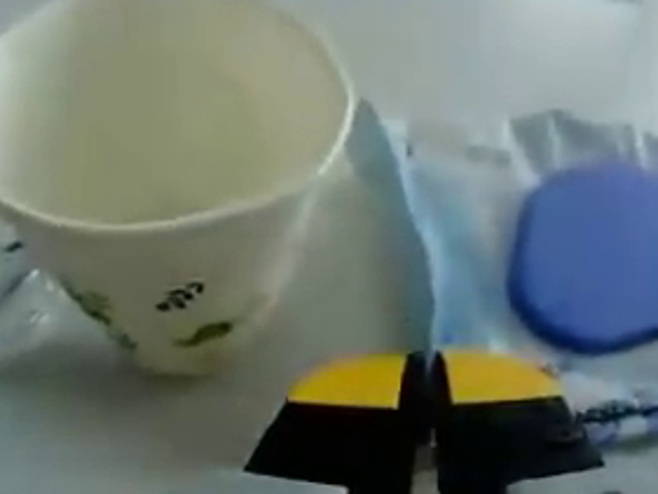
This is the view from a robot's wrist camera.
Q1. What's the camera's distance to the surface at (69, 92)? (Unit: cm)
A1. 9.2 centimetres

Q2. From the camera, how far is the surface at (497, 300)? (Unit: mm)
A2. 141 millimetres

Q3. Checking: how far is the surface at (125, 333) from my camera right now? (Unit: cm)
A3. 10.0 centimetres

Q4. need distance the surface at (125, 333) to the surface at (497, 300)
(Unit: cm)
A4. 10.1 centimetres

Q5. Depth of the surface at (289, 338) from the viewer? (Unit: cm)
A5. 14.1 centimetres

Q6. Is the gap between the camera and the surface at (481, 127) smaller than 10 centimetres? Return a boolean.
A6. false

